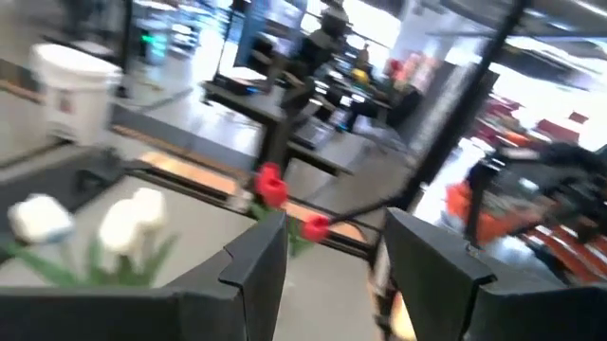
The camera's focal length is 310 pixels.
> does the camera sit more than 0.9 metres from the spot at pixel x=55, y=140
yes
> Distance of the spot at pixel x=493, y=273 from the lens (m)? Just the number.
0.06
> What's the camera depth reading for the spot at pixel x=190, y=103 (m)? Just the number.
3.69
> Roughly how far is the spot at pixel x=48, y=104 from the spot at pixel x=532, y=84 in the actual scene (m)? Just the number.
5.41
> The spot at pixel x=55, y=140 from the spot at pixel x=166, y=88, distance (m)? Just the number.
1.83
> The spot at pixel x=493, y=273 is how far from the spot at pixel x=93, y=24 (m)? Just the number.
5.07
